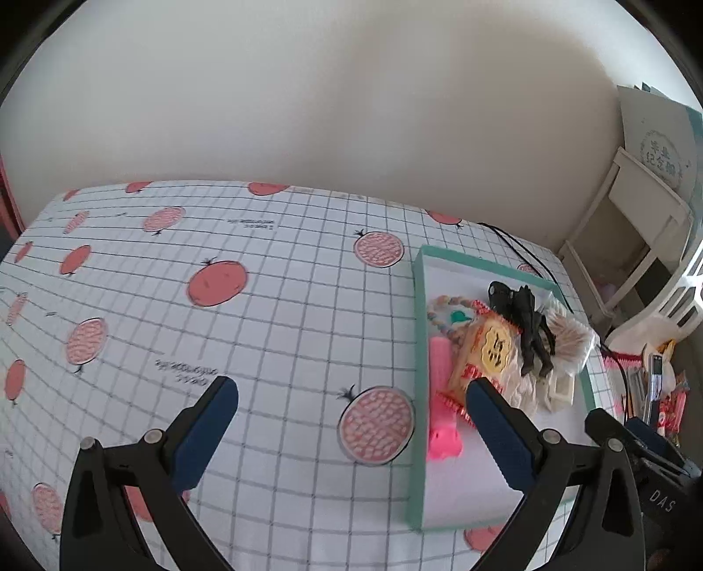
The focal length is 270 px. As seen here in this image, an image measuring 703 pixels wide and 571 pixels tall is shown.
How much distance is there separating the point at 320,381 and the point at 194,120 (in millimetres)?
522

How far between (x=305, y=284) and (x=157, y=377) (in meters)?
0.18

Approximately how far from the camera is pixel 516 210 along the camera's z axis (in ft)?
1.52

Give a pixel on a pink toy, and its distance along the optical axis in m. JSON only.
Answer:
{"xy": [442, 408], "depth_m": 0.185}

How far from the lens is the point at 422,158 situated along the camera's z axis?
1.388 feet

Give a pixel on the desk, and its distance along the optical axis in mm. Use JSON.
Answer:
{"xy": [271, 308], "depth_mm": 260}

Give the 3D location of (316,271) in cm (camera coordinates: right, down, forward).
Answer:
(-3.7, -3.3, 29.9)

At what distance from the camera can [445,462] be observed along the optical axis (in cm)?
18.6

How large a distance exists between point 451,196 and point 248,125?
408 millimetres

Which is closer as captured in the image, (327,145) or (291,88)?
(291,88)

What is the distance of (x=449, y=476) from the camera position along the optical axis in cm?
17.8

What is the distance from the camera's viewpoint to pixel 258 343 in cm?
23.5

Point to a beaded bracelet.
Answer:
(443,314)

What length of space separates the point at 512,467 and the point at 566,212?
620mm

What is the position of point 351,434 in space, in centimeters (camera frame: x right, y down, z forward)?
(0.1, 10.7, 19.7)

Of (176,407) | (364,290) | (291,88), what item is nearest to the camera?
(176,407)

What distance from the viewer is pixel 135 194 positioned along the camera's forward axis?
0.36 meters

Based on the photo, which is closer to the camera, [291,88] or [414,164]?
[291,88]

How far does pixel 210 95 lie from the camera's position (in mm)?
335

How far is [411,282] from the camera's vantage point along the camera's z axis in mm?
311
